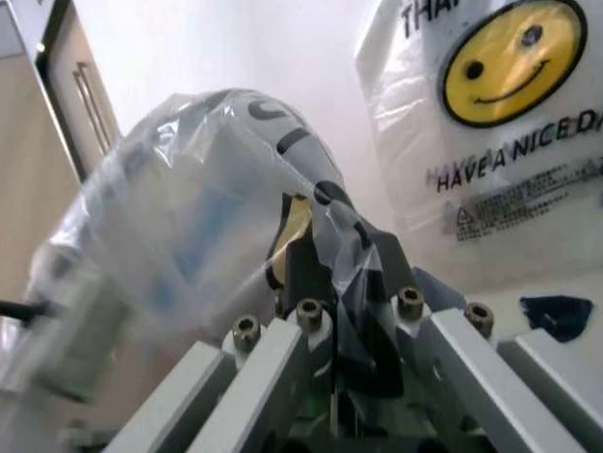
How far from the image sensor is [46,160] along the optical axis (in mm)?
1581

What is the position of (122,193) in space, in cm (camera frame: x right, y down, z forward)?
(-10.1, -1.4, 17.6)

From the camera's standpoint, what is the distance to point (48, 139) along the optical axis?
1.585 m

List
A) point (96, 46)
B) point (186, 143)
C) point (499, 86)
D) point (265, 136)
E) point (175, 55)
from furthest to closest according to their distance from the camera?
point (96, 46)
point (175, 55)
point (499, 86)
point (186, 143)
point (265, 136)

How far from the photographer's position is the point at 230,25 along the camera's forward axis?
52.7 centimetres

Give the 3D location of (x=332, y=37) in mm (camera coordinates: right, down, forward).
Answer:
(44, -198, 435)

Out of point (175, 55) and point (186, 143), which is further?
point (175, 55)

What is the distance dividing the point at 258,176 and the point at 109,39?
2.602 feet

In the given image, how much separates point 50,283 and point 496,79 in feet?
1.367

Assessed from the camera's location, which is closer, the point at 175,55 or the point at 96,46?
the point at 175,55

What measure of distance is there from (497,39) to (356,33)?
0.544ft

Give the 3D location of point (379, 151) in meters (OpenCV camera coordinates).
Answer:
(0.108, -0.078, 0.433)

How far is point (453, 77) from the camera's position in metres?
0.357

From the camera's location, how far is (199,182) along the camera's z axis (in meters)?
0.157

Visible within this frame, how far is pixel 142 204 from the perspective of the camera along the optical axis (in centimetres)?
17.4

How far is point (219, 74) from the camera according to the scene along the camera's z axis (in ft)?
1.862

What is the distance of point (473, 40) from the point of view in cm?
34.2

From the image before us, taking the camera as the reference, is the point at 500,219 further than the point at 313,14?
No

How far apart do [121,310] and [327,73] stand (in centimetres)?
36.7

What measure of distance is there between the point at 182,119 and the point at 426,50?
312 mm

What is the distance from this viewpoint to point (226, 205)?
0.505ft

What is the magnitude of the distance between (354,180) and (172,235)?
340mm

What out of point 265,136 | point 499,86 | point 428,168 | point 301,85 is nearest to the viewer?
point 265,136
